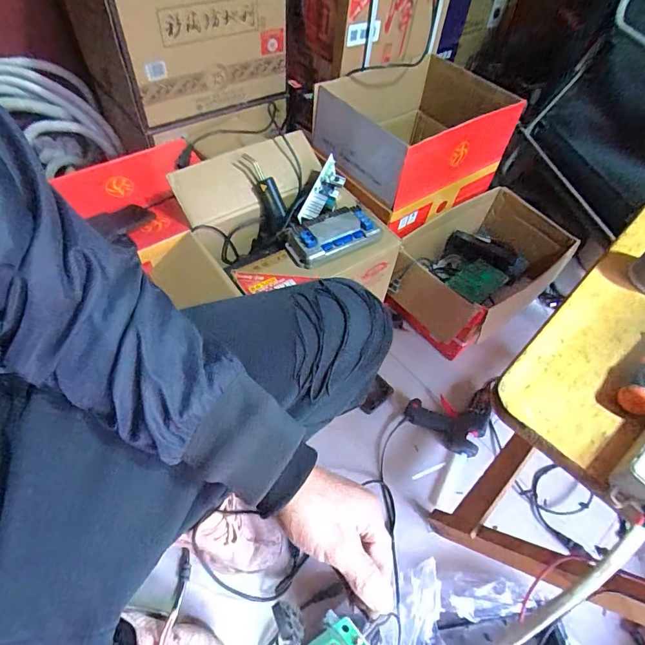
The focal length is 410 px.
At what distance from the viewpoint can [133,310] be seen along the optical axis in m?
0.31

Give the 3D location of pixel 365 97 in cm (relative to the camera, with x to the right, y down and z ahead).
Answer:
(9.9, -52.0, 95.5)

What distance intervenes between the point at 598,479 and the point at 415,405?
61.4 centimetres

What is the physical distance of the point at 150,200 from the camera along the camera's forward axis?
844 mm

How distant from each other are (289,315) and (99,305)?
0.546 ft

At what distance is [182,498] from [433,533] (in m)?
0.56

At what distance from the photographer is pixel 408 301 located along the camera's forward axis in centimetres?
90.9

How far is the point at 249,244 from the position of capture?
2.862 ft

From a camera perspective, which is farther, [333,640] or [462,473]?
[462,473]

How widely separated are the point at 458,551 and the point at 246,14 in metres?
1.09

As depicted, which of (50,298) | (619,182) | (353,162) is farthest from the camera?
(619,182)

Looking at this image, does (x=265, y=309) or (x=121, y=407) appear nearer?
(x=121, y=407)

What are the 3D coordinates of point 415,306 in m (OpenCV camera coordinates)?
(0.202, -0.035, 0.905)

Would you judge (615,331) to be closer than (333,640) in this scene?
No

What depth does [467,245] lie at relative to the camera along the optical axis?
41.24 inches

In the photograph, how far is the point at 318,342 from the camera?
0.40 meters

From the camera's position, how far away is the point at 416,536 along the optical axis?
756 millimetres

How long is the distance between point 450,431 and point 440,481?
0.343 ft

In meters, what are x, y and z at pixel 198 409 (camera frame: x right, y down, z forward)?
(-0.090, 0.063, 0.303)

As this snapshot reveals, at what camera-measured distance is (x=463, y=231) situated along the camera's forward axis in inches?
41.64

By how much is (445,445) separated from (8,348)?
2.529 feet

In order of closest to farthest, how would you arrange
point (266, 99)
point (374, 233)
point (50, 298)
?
1. point (50, 298)
2. point (374, 233)
3. point (266, 99)

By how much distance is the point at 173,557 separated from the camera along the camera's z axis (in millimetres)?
697
